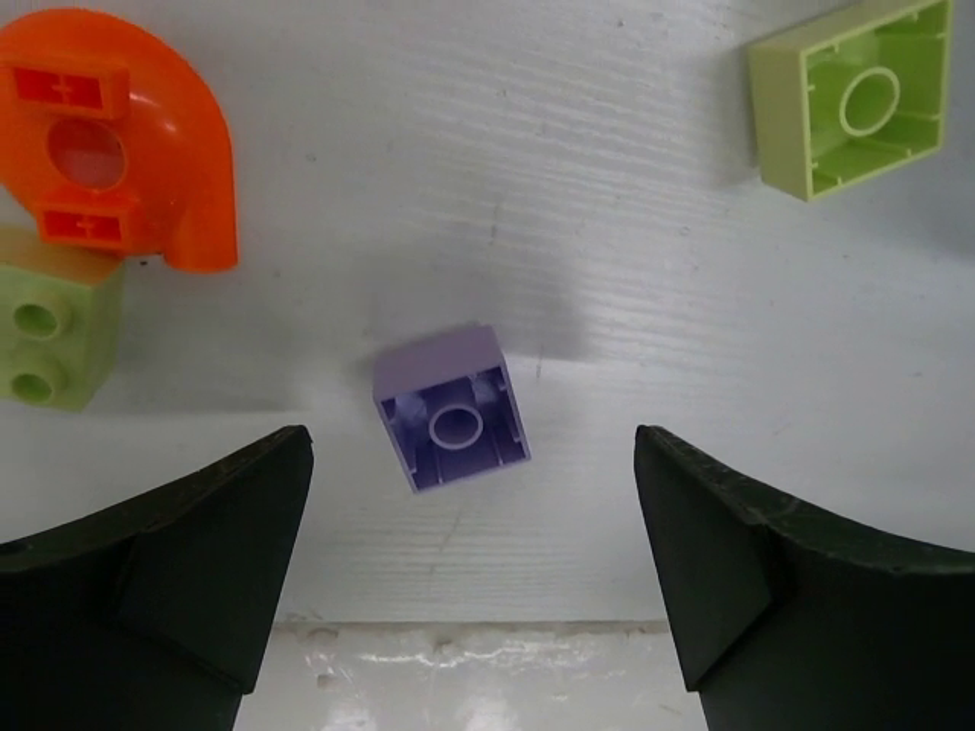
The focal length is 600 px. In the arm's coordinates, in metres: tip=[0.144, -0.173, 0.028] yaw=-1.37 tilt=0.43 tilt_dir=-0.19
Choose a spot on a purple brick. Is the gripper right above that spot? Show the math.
Purple brick: at (442, 389)
Where the gripper would land: (468, 438)
Error right in the image ≈ -0.005 m
Error up in the image ≈ 0.013 m
Image right, in the arm's axes = (cos(yaw), sin(yaw)) = (cos(-1.37), sin(-1.37)) = (0.199, -0.980)
Image up, in the arm's axes = (-sin(yaw), cos(yaw)) = (0.980, 0.199)
Move = error right × image right + error up × image up = -0.005 × (0.199, -0.980) + 0.013 × (0.980, 0.199) = (0.012, 0.007) m
Target = tip + move = (0.144, -0.173) + (0.012, 0.007) = (0.156, -0.166) m
Length of the move = √(0.012² + 0.007²) = 0.014 m
Lined up (within 0.02 m)? 0.014 < 0.02, so yes
